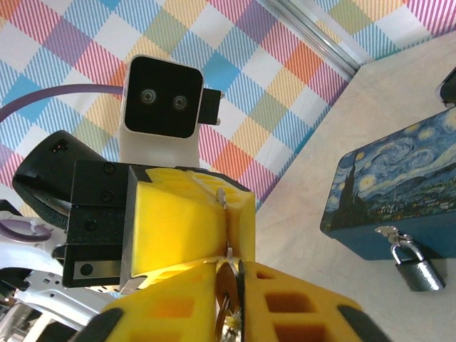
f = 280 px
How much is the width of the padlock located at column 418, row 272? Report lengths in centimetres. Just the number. 3.1
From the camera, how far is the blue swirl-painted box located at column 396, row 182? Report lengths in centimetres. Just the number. 28.6
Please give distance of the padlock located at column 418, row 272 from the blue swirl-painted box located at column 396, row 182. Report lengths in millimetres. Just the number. 89
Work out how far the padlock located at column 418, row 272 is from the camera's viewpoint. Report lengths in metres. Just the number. 0.266
